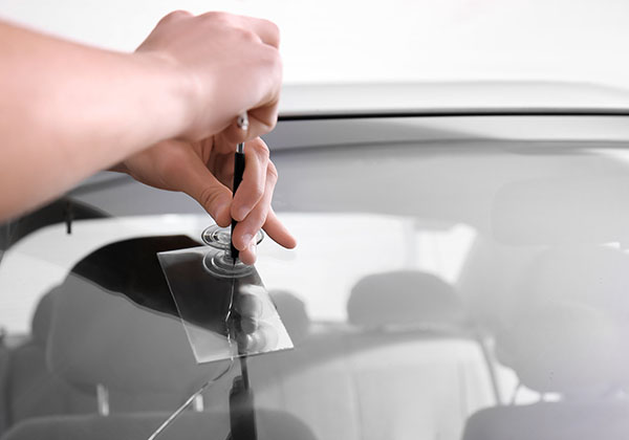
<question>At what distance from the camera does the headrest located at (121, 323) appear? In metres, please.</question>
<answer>Roughly 1.38 meters.</answer>
